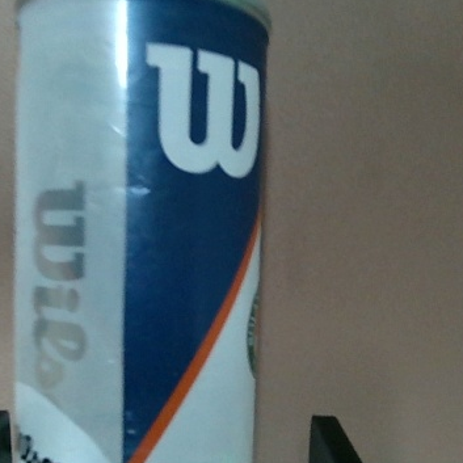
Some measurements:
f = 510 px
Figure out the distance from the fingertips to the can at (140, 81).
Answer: Approximately 4.4 in
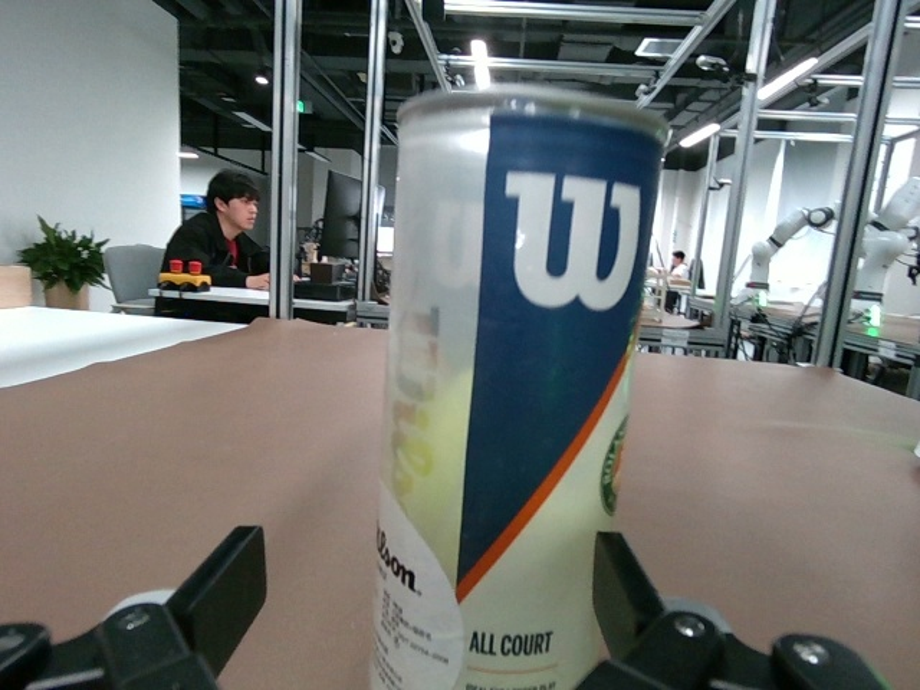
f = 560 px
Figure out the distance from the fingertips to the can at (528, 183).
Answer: Approximately 4.3 in
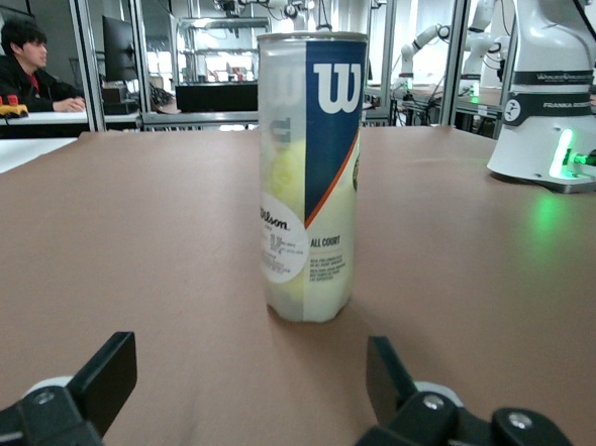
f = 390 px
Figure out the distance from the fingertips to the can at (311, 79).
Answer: Approximately 6.5 in
